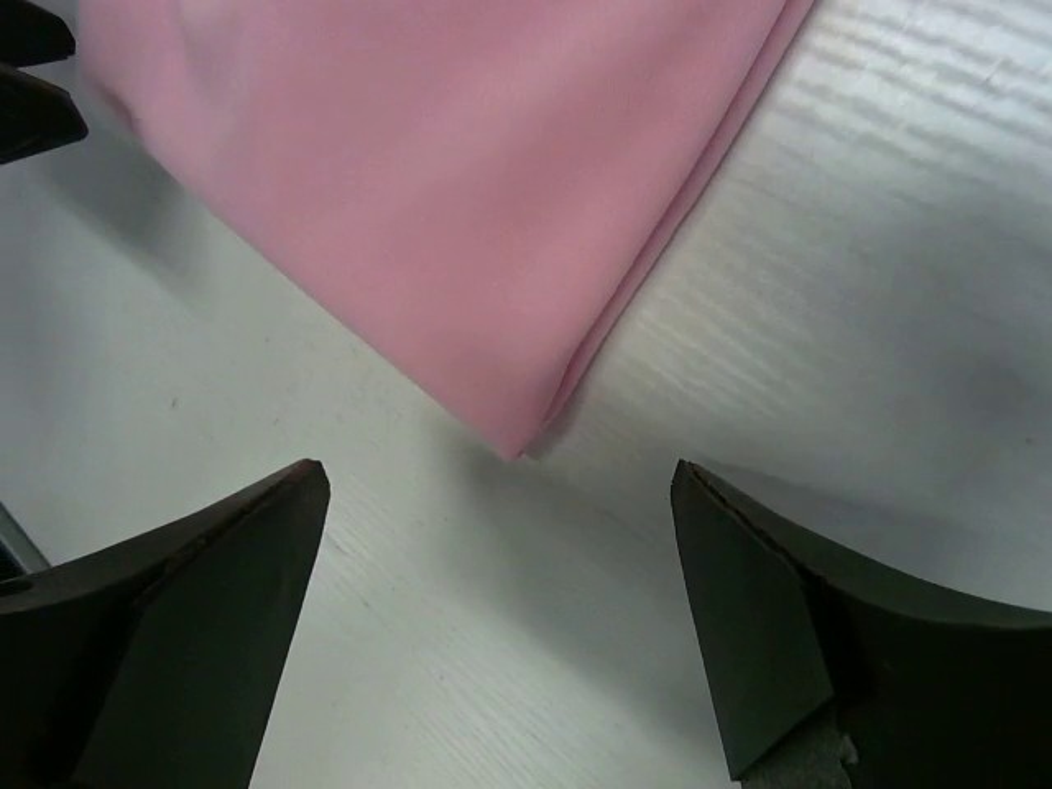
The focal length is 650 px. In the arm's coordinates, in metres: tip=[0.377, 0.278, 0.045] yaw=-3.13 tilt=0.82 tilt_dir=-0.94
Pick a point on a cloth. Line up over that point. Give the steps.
Cloth: pixel (469, 173)
Going straight down, the gripper lands at: (561, 443)
Gap right in the image ≈ -0.023 m
Gap up in the image ≈ 0.069 m
Image right, in the arm's axes = (cos(yaw), sin(yaw)) = (cos(-3.13), sin(-3.13)) = (-1.000, -0.012)
Image up, in the arm's axes = (-sin(yaw), cos(yaw)) = (0.012, -1.000)
Move = gap right × image right + gap up × image up = -0.023 × (-1.000, -0.012) + 0.069 × (0.012, -1.000) = (0.024, -0.069) m
Target = tip + move = (0.377, 0.278) + (0.024, -0.069) = (0.401, 0.209) m
Length of the move = √(0.024² + (-0.069)²) = 0.073 m
Lined up to begin with (within 0.02 m)? 0.073 ≥ 0.02, so no
